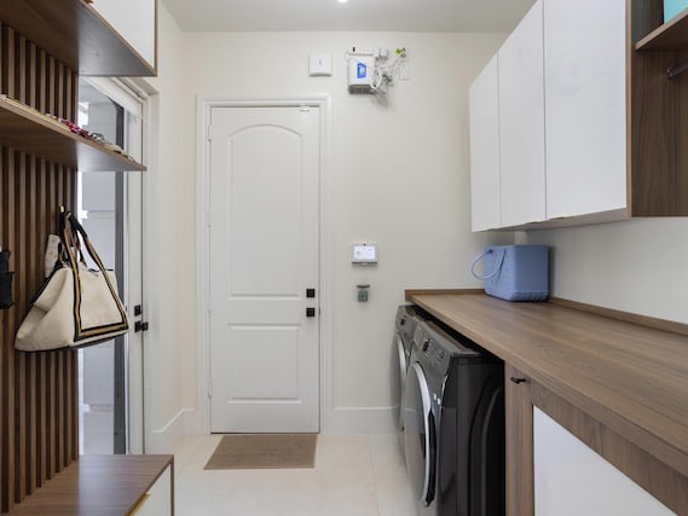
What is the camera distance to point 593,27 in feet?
4.14

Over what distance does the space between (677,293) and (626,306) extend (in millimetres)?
255

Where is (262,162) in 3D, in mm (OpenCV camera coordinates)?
(-563, -665, 2723)

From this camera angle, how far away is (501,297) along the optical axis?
2390 millimetres

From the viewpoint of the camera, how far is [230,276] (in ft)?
8.93

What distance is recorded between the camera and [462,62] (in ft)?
8.93

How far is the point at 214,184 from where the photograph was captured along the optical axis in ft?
8.91

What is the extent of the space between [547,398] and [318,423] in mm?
2027

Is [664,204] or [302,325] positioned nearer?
[664,204]

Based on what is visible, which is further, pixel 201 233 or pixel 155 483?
pixel 201 233

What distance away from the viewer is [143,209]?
2.31 meters

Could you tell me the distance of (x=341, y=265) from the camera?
2727 millimetres

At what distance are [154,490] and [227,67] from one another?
255cm

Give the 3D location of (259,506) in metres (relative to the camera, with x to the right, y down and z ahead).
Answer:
(-0.41, 1.21, 1.91)

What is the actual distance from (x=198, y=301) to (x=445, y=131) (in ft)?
6.84

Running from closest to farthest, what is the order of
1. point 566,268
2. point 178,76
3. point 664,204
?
point 664,204
point 566,268
point 178,76

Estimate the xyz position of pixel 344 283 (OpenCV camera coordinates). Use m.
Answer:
(0.00, 0.18, 2.73)

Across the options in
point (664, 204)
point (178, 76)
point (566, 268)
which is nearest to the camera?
point (664, 204)

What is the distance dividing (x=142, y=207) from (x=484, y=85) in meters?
2.11

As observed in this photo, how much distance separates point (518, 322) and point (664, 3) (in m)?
1.12

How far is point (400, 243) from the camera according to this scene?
2.73 metres

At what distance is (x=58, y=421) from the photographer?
1297 mm

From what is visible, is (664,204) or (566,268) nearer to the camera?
(664,204)
